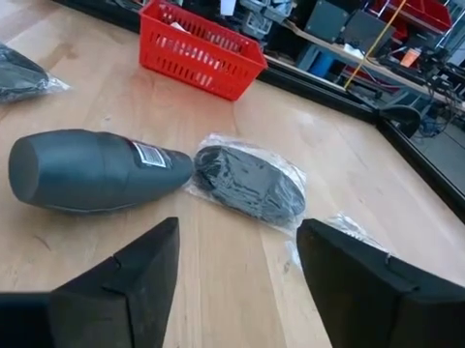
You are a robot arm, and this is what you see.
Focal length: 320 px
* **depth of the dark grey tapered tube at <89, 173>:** 15.9 cm
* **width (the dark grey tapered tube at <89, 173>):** 4.5 cm
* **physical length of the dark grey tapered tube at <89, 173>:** 10.8 cm
